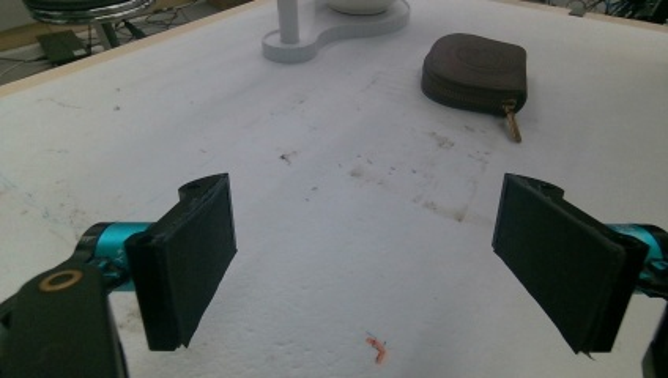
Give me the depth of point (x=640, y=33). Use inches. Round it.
~17 in
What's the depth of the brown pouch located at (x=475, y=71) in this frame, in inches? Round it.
~11 in
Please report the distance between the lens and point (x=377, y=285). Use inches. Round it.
~7 in
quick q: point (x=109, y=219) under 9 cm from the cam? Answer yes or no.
no
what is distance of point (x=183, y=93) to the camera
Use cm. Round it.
~30 cm
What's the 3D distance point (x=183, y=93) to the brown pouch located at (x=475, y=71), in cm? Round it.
~25 cm
